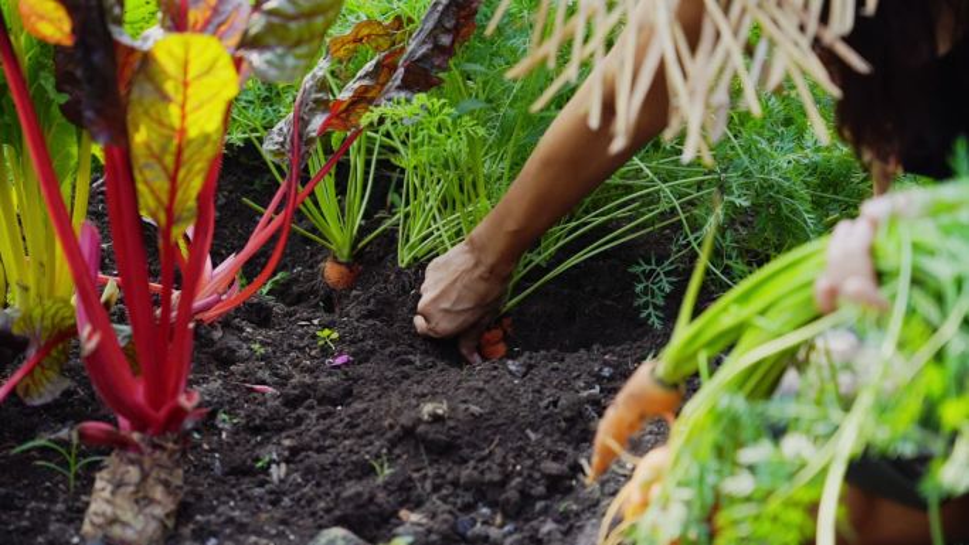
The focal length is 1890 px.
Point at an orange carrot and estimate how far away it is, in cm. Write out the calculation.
Position in the image: (632, 415)
Opposite edges: (588, 479), (659, 381)
Span in pixels = sqrt((659 - 588)^2 + (479 - 381)^2) = 121 px
Actual span ≈ 9.3 cm
Distance = focal length * actual span / span in pixels = 1890 * 9.3 / 121 = 145.3 cm
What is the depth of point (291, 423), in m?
1.900
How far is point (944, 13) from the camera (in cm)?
155.5
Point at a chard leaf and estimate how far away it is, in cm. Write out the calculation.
Position in the image: (177, 123)
Opposite edges: (160, 230), (193, 34)
Span in pixels = sqrt((193 - 160)^2 + (230 - 34)^2) = 199 px
Actual span ≈ 16.4 cm
Distance = focal length * actual span / span in pixels = 1890 * 16.4 / 199 = 155.8 cm
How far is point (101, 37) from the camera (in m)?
1.556
